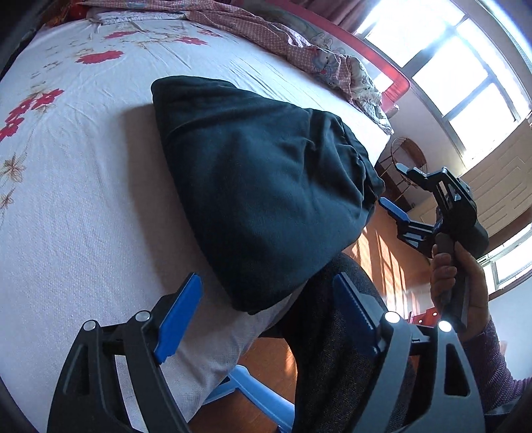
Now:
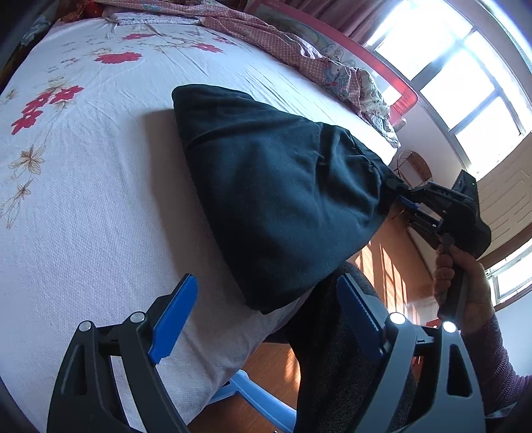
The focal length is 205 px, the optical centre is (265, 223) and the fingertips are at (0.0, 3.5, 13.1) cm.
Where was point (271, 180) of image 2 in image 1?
[254, 171]
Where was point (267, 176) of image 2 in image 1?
[249, 167]
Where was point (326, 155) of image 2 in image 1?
[316, 141]
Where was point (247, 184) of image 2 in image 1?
[228, 177]
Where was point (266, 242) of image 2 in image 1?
[248, 236]
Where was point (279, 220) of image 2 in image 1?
[263, 214]
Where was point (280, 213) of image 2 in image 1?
[264, 206]
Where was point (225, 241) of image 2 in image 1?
[206, 239]
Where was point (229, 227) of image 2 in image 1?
[209, 223]
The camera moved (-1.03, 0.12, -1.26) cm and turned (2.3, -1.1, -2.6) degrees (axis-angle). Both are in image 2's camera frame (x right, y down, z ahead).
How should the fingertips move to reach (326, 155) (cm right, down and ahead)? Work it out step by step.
Match in image 1: (316, 141)
Lens distortion: small
Without the rotation = (316, 141) rotated by (-2.3, 1.1, 2.6) degrees = (323, 152)
Disparity in x = 323 - 326 = -3 px, too small to triangulate
Depth: about 22.8 cm
Right of the camera: about 7.3 cm
Down from the camera: about -8.1 cm
Offset = (right, down, depth) - fingertips = (7.3, -8.1, 22.8) - (0.0, 3.5, 13.1) = (7.3, -11.6, 9.7) cm
Would closing now pinch that exact spot? no
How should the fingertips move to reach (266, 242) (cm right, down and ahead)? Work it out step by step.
Match in image 1: (248, 236)
Lens distortion: small
Without the rotation = (248, 236) rotated by (-2.3, 1.1, 2.6) degrees = (251, 244)
Disparity in x = 251 - 266 = -15 px
Pixels from centre = 251 - 265 = -14 px
Depth = (focal length * move right - pixels from centre * move ahead) / disparity = (205 * (-1.03) - (-14) * (-1.26)) / (-15) = (-211.15 - 17.64) / (-15) = -228.79 / (-15) = 15.3 cm
Right of the camera = (x - centre x) * depth / focal length = (266 - 265) * 15.3 / 205 = 0.1 cm
Down from the camera = (y - centre y) * depth / focal length = (242 - 223) * 15.3 / 205 = 1.4 cm
Offset = (right, down, depth) - fingertips = (0.1, 1.4, 15.3) - (0.0, 3.5, 13.1) = (0.1, -2.1, 2.2) cm
Would closing now pinch that exact spot? no
